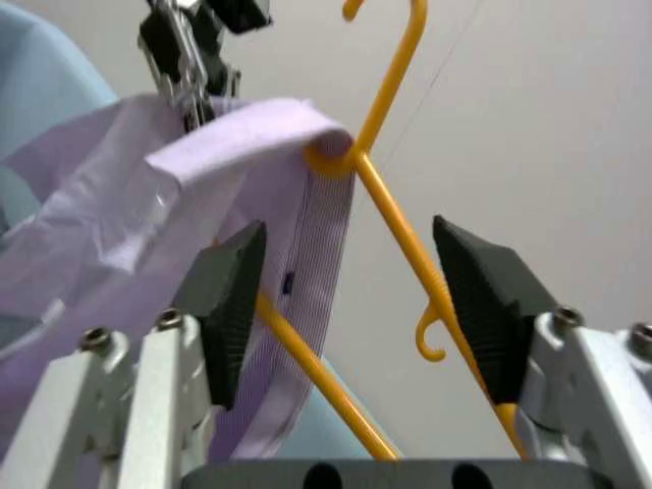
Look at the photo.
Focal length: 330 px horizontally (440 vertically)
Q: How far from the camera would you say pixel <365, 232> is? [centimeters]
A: Roughly 69.3cm from the viewpoint.
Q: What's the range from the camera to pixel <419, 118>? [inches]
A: That's 27.9in.
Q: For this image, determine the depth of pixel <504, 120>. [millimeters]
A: It's about 655mm away.
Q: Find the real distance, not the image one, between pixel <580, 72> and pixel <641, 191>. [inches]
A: 7.8in or so.
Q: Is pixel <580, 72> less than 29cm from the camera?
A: no
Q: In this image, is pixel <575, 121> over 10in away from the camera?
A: yes
